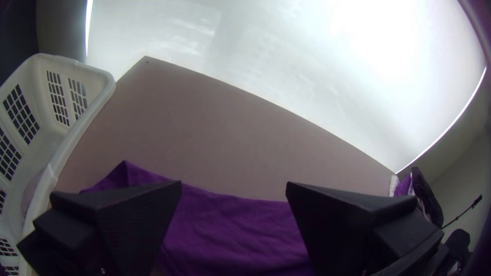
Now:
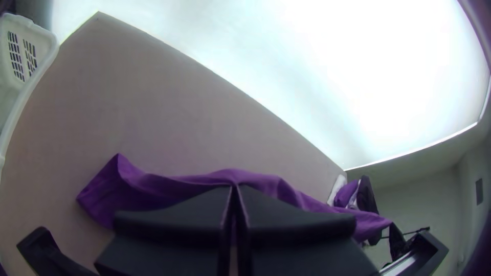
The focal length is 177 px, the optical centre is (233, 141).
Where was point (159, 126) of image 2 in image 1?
[234, 145]
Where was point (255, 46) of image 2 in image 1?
[292, 71]
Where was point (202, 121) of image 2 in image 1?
[269, 139]
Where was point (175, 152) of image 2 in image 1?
[253, 166]
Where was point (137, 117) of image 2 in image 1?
[212, 138]
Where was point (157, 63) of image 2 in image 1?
[216, 94]
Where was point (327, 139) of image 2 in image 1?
[371, 147]
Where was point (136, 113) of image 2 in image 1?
[211, 135]
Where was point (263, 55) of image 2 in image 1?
[300, 78]
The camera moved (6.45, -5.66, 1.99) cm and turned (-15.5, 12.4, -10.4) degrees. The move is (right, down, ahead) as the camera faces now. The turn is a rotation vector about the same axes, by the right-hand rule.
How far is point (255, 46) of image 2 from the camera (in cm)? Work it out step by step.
In image 1: (292, 71)
Lens distortion: too large to triangulate
Estimated depth ~ 43.4 cm
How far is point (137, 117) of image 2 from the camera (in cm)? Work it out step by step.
In image 1: (212, 138)
Lens distortion: too large to triangulate
Estimated depth ~ 25.3 cm
